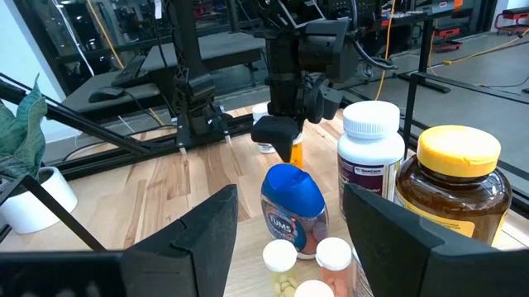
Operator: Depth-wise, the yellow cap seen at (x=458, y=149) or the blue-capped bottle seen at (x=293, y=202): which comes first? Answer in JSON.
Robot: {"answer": "yellow cap"}
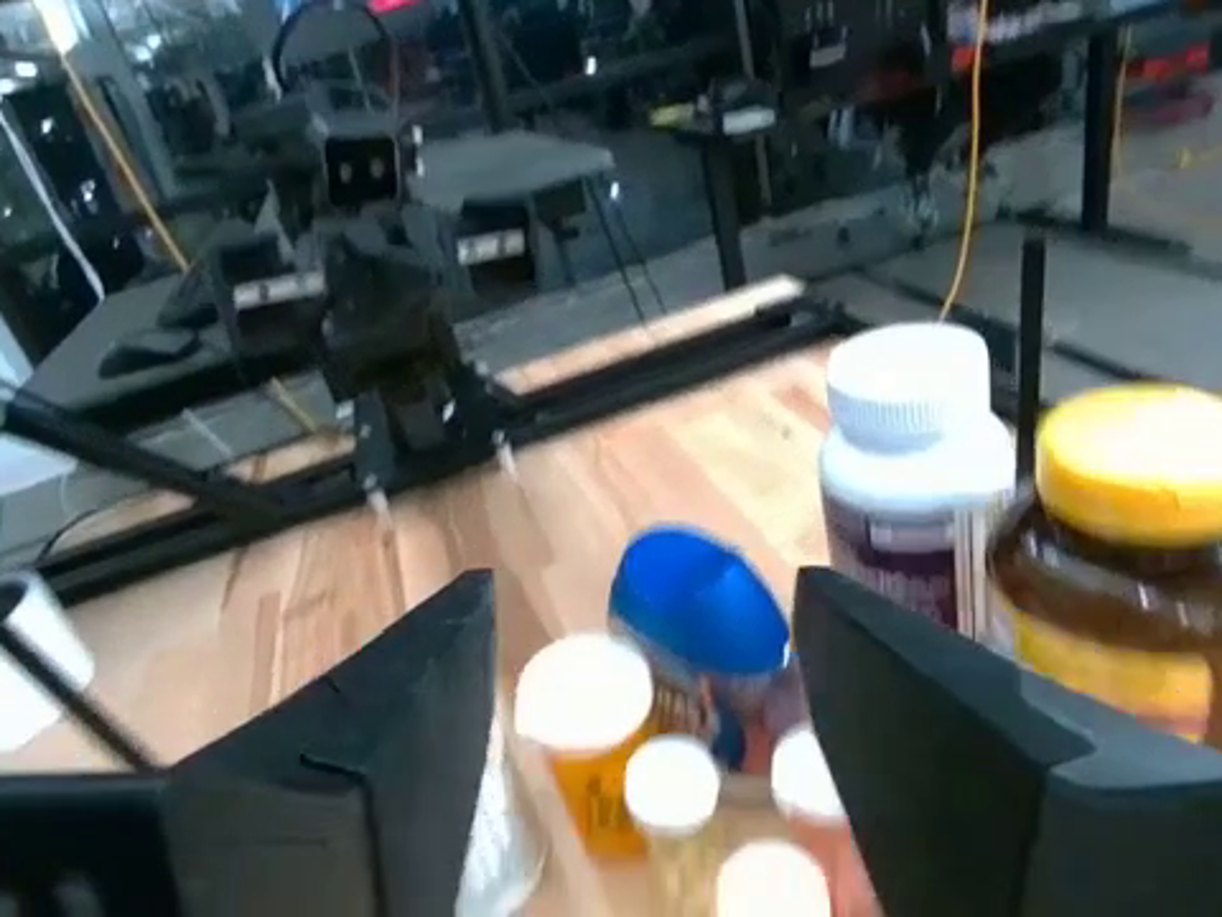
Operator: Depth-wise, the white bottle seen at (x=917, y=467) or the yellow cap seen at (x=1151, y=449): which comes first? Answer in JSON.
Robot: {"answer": "yellow cap"}
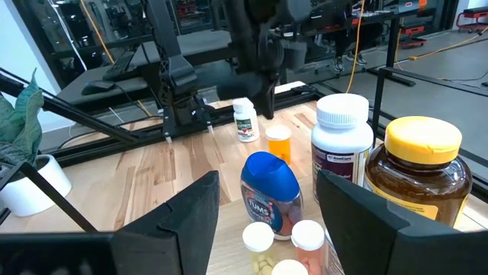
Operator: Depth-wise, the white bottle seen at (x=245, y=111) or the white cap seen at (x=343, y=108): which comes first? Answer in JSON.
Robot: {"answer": "white cap"}
